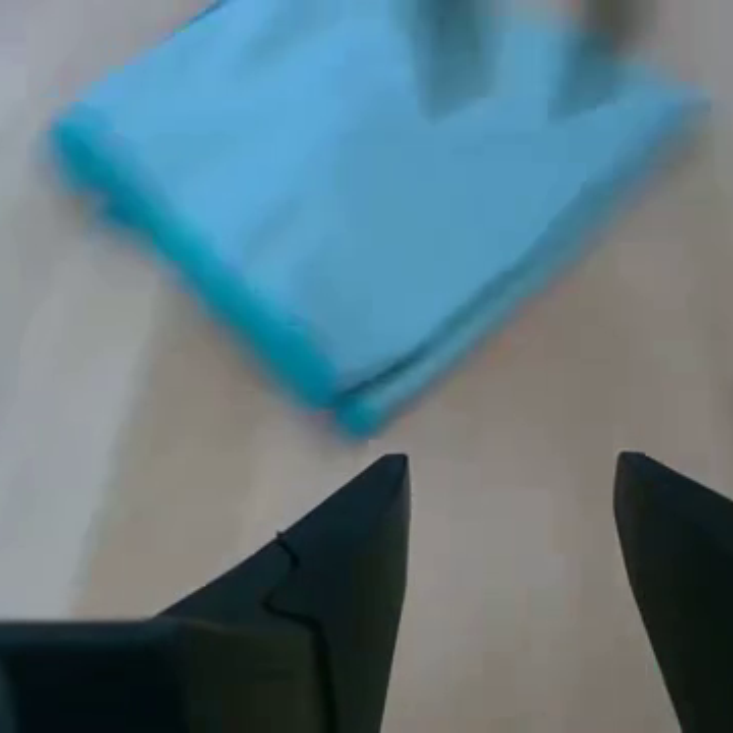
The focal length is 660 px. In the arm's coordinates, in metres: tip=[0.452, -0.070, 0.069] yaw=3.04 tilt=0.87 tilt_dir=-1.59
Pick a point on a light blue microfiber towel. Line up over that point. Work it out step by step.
Light blue microfiber towel: pixel (369, 204)
Where the gripper would land: (520, 583)
Gap right in the picture ≈ -0.047 m
Gap up in the picture ≈ 0.130 m
Picture right, in the arm's axes = (cos(yaw), sin(yaw)) = (cos(3.04), sin(3.04)) = (-0.995, 0.101)
Picture up, in the arm's axes = (-sin(yaw), cos(yaw)) = (-0.101, -0.995)
Move = gap right · picture right + gap up · picture up = -0.047 · (-0.995, 0.101) + 0.130 · (-0.101, -0.995) = (0.034, -0.134) m
New position = tip + move = (0.452, -0.070) + (0.034, -0.134) = (0.486, -0.204) m
Distance to move = √(0.034² + (-0.134)²) = 0.138 m
Lined up already (within 0.02 m)? 0.138 ≥ 0.02, so no
